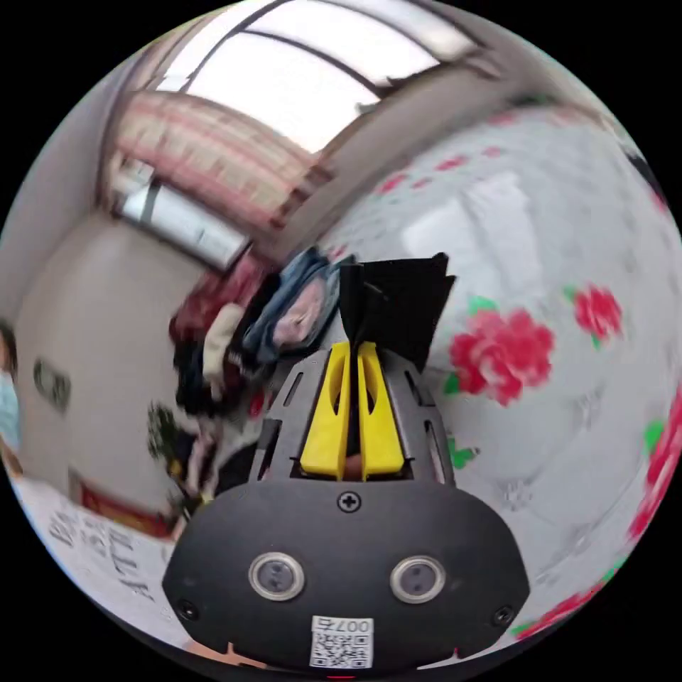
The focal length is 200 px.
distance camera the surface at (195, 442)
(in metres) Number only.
0.829
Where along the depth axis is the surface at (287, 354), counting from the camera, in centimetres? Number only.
64.1
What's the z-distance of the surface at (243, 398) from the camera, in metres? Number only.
0.838
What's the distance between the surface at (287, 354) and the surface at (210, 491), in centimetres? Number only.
82.5
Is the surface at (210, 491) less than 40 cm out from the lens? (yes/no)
No
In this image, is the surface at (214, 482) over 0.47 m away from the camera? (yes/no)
Yes
